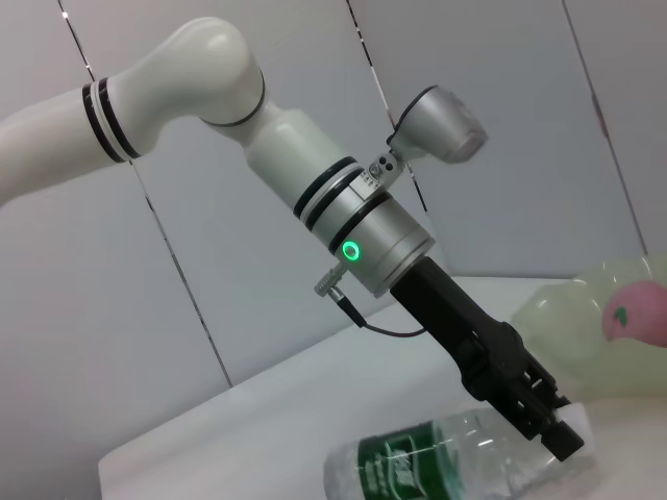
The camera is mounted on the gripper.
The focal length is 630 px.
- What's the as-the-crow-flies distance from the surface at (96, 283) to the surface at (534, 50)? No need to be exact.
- Roughly 0.65 m.
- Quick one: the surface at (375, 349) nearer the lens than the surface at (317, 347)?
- Yes.
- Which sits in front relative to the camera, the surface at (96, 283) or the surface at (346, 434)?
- The surface at (346, 434).
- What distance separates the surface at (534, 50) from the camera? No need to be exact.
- Roughly 0.71 m.
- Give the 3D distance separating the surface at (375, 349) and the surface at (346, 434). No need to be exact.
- Roughly 0.24 m.
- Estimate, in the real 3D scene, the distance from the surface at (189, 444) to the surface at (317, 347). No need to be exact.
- Roughly 0.27 m.
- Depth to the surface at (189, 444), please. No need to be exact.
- Roughly 0.78 m.
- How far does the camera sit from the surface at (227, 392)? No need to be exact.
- Roughly 0.94 m.
